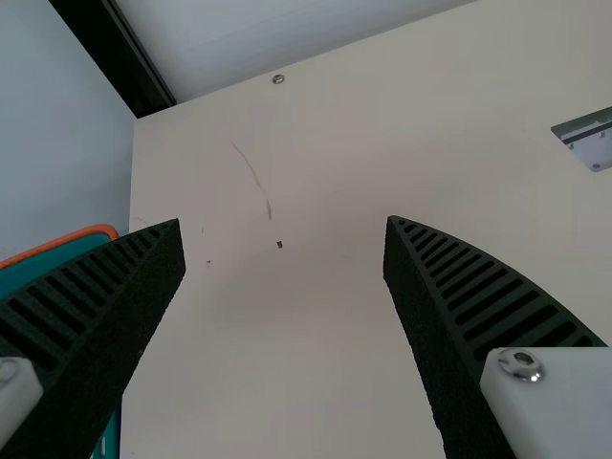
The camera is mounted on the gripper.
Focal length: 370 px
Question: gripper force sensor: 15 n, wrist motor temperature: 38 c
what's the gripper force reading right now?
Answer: 15 n

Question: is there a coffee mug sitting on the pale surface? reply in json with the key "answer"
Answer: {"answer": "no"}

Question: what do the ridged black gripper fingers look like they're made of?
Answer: black plastic or rubber

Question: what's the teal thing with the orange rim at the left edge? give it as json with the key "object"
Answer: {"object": "bin or basket"}

Question: Which is nearest the camera out of the surface at (325, 183) and the teal basket near (57, 243)?
Answer: the surface at (325, 183)

